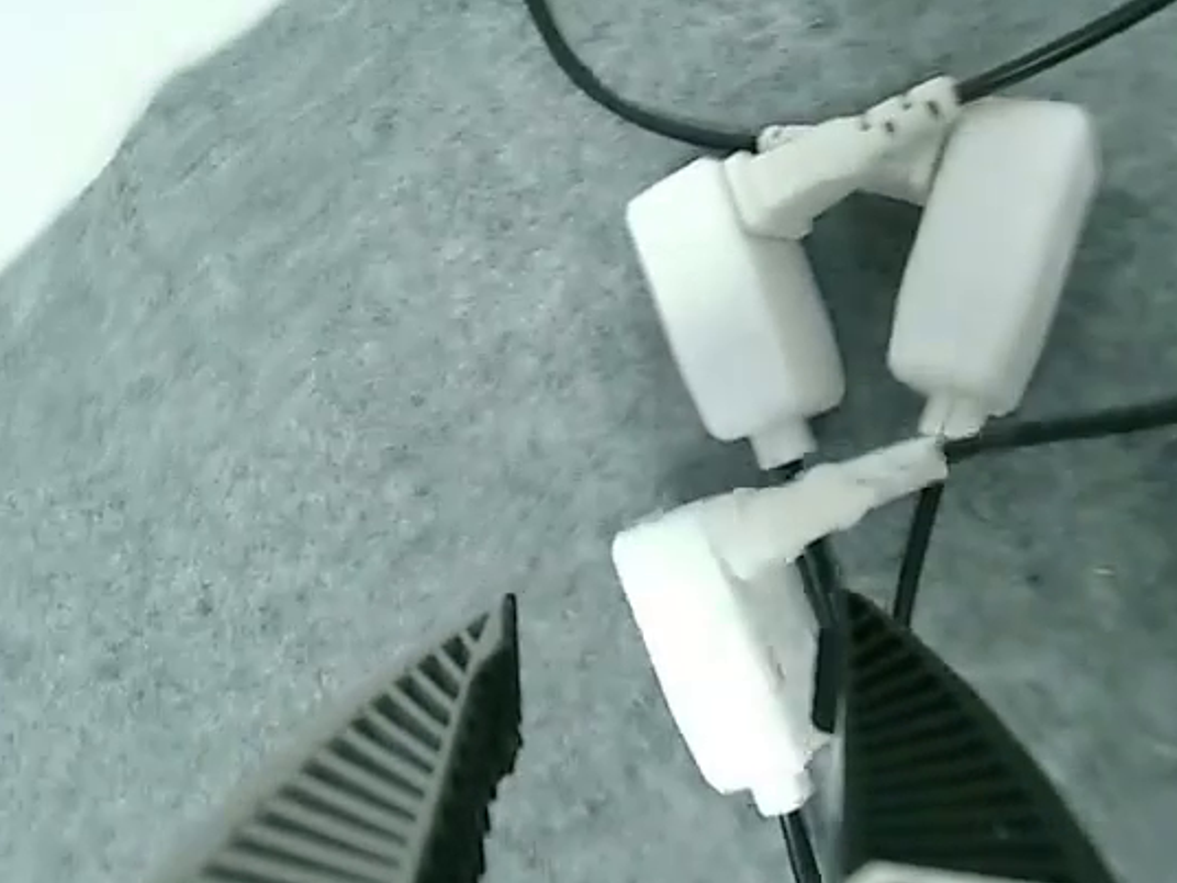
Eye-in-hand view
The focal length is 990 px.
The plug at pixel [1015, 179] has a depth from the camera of 0.166 meters.
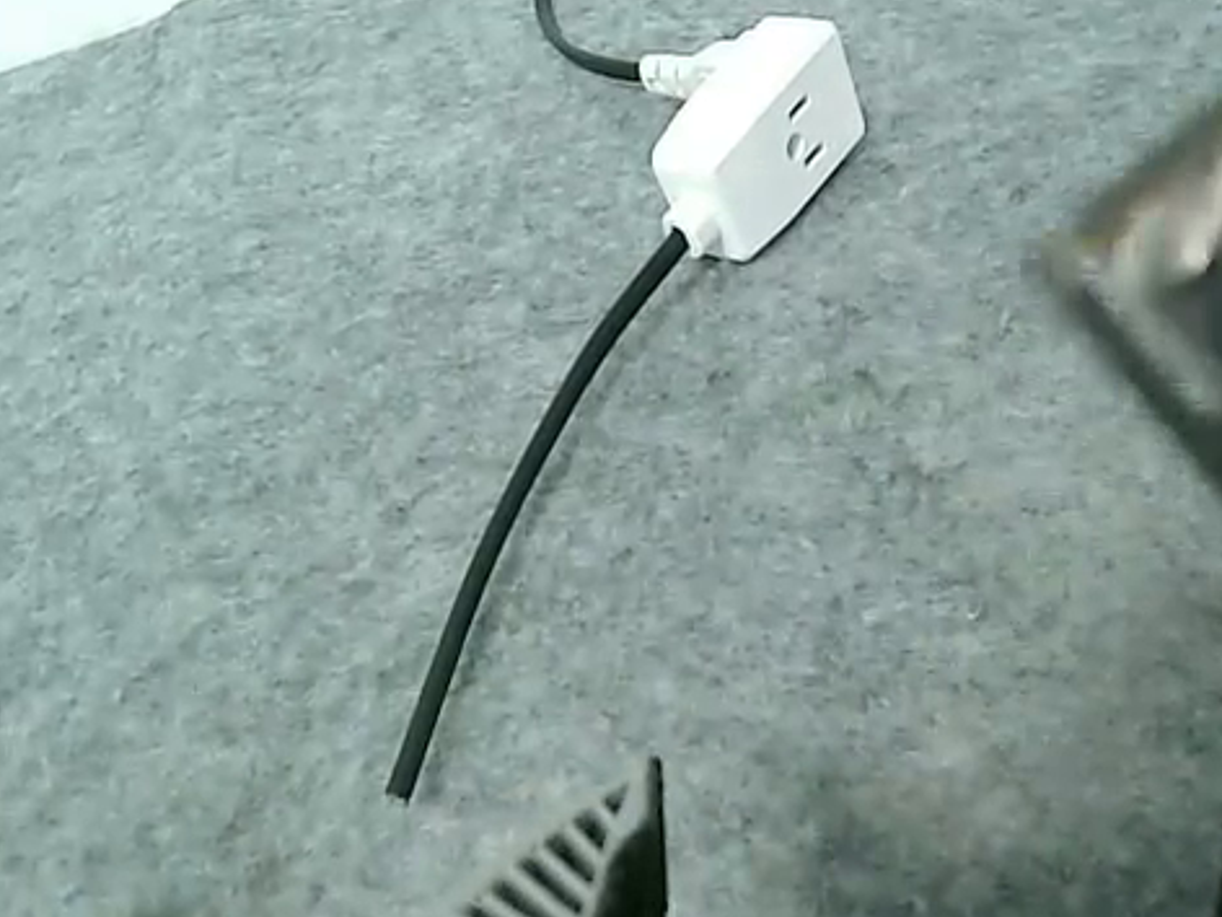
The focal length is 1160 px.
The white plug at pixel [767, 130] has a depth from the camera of 0.252 meters.
